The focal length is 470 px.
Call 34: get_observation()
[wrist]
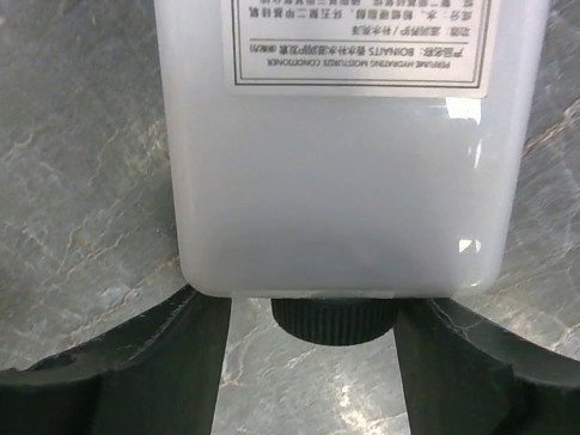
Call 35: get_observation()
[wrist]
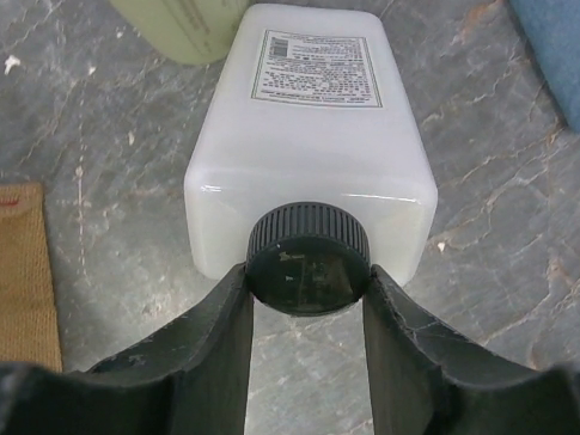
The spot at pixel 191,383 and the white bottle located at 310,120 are 12.0 cm apart.
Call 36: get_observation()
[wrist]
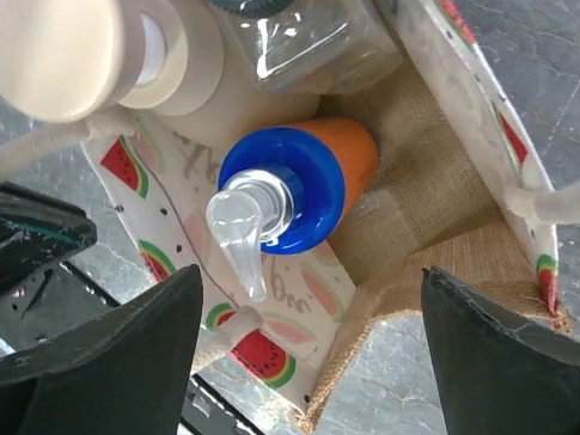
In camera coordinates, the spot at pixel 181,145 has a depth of 23.9 cm.
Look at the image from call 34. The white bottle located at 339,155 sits 9.5 cm from the camera.
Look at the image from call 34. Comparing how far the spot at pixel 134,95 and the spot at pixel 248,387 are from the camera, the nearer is the spot at pixel 134,95.
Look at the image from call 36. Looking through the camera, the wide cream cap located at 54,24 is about 12.7 cm away.
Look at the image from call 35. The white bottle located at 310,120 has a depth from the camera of 17.1 cm.
